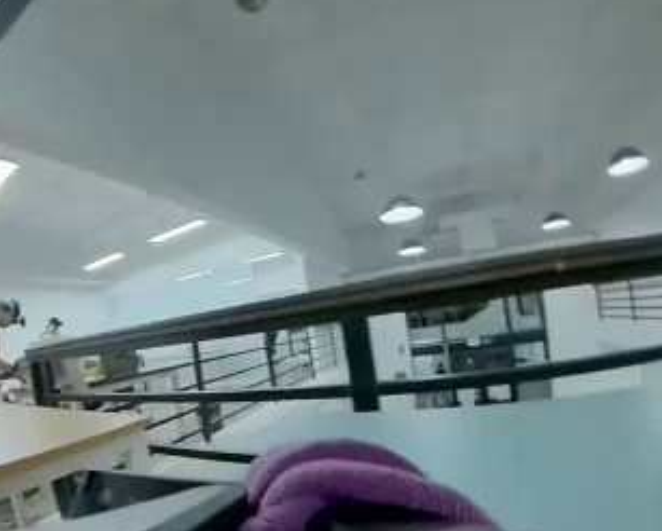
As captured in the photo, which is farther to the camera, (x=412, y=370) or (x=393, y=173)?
(x=412, y=370)

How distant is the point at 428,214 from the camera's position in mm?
5580

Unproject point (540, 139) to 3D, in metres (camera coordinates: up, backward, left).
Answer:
(1.640, -3.871, -2.640)

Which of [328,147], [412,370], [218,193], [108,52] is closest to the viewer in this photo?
[108,52]

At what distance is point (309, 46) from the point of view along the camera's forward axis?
2.625m

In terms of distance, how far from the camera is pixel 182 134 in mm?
2328

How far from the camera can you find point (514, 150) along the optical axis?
13.439 ft

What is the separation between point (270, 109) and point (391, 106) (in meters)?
1.237

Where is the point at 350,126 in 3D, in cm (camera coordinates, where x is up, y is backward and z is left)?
(153.0, -358.6, -23.7)

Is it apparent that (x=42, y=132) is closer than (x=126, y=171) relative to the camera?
Yes

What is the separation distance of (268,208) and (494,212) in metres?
3.948

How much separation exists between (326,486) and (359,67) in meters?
3.417

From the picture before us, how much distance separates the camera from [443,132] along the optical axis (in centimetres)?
381.1

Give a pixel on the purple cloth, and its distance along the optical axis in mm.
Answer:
(309, 493), 74 mm

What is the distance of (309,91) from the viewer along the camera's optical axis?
3.081 m

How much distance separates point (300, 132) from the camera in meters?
3.572

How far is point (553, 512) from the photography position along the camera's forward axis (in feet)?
0.707

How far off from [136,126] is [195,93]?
2.474ft
